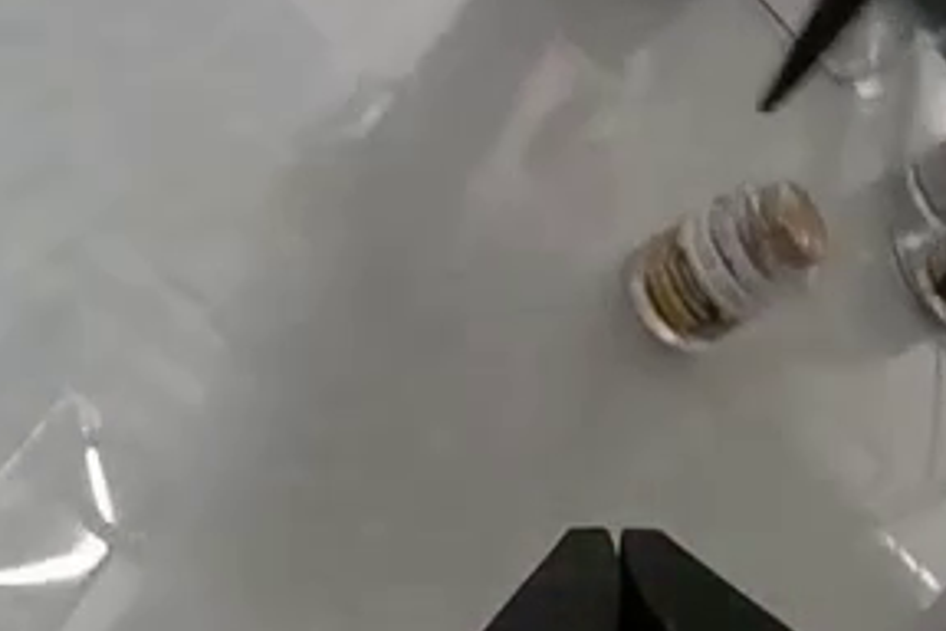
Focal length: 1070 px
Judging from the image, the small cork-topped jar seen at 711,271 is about 6.5 cm long.
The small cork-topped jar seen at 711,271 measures 3.6 cm across.
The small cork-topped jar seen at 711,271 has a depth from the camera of 33.1 cm.
